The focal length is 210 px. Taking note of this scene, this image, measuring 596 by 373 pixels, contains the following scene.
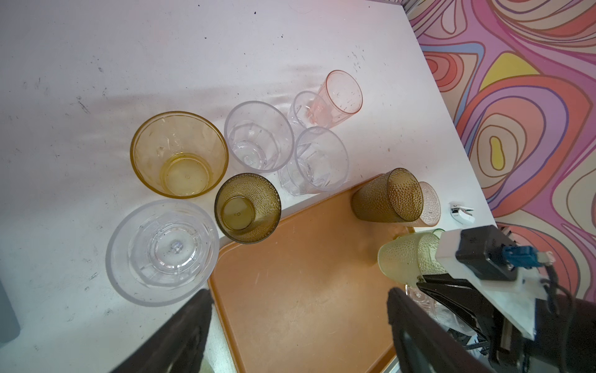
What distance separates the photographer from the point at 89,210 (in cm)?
23.0

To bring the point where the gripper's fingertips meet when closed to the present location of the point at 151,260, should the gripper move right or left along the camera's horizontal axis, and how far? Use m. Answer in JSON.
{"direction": "left", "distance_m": 0.173}

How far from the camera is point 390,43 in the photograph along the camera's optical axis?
56.7 centimetres

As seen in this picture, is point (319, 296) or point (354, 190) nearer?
point (319, 296)

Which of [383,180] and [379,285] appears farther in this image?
[379,285]

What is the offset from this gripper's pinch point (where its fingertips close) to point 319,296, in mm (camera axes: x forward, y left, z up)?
(227, -32, -112)

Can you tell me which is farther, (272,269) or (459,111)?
(459,111)

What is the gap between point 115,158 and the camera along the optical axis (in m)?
0.25

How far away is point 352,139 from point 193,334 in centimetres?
40.4

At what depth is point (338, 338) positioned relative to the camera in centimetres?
31.9

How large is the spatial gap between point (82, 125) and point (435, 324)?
363 millimetres

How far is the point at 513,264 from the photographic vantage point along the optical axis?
15.9cm

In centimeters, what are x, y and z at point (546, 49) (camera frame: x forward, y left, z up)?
(48.0, -57.1, 28.8)

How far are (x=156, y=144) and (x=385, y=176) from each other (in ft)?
0.98

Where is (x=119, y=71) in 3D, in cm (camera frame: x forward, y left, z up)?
(27.2, 23.5, 13.5)

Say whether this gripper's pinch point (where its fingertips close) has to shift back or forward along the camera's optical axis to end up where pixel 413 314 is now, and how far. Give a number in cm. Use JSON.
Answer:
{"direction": "back", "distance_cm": 1.9}

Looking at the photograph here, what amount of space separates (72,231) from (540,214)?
0.95 meters

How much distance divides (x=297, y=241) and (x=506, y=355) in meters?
0.24

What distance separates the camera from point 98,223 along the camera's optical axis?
232 mm

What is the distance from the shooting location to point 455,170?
567mm

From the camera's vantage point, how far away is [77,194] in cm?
22.9

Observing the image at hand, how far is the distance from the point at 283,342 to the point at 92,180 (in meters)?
0.30

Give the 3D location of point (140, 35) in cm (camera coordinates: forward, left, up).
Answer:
(29.3, 22.4, 19.4)

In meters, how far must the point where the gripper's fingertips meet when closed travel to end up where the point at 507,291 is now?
0.19

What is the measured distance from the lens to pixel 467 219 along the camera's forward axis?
50.6cm

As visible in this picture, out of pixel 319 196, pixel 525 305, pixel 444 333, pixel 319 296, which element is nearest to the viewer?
pixel 444 333

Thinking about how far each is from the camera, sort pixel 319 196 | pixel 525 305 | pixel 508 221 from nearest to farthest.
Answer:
1. pixel 525 305
2. pixel 319 196
3. pixel 508 221
